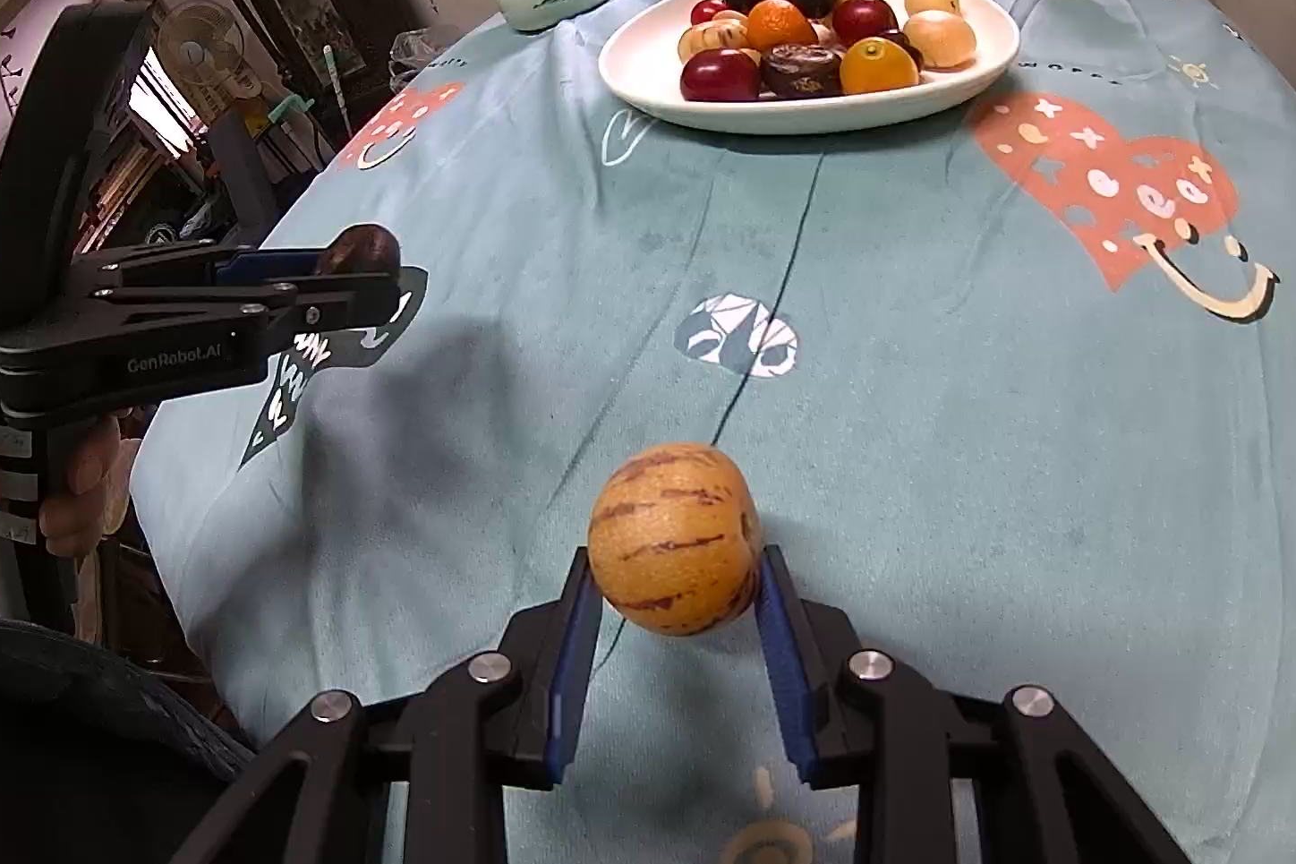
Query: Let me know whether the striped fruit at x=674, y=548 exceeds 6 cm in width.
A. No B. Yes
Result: A
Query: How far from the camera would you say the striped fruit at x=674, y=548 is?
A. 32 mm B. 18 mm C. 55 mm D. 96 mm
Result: D
